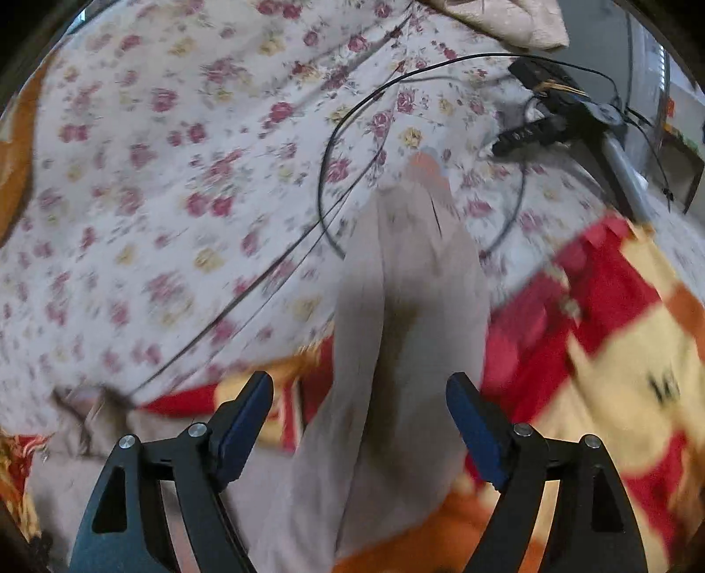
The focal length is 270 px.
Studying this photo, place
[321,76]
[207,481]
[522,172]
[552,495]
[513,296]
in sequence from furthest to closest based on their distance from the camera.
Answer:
1. [522,172]
2. [321,76]
3. [513,296]
4. [552,495]
5. [207,481]

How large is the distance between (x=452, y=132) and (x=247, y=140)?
0.214 m

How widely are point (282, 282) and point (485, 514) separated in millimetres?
245

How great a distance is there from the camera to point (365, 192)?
0.229m

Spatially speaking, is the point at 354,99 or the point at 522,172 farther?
the point at 522,172

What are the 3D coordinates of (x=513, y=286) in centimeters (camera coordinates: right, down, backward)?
(11.7, -1.2, -18.0)

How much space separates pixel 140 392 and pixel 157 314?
103mm

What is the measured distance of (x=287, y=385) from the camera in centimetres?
21.7

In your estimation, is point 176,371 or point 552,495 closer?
point 552,495

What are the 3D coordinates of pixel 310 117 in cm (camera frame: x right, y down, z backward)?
(-4.5, -17.4, -21.0)

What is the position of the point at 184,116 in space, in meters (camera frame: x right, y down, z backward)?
(-0.169, -0.181, -0.176)

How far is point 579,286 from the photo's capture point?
0.145 metres

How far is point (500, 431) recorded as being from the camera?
6.9 centimetres

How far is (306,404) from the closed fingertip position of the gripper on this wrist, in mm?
101

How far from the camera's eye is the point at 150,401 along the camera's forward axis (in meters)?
0.221

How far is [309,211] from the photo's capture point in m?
0.220

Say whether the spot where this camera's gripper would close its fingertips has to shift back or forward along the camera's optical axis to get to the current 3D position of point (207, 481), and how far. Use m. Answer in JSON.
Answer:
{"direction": "back", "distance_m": 0.081}

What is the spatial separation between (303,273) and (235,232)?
0.071 meters

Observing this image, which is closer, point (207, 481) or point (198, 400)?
point (207, 481)

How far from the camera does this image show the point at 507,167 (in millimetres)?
247

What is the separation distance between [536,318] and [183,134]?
1.111ft

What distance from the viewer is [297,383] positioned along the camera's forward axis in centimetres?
21.7

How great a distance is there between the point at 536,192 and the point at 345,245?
20.4 cm

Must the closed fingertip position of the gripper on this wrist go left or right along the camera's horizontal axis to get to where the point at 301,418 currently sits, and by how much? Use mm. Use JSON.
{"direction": "left", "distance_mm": 47}

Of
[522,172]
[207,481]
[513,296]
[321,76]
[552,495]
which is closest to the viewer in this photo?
[207,481]

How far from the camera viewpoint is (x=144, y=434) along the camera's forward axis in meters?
0.174

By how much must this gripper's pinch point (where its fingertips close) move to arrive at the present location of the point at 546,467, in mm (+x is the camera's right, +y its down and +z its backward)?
(51, 9, 79)
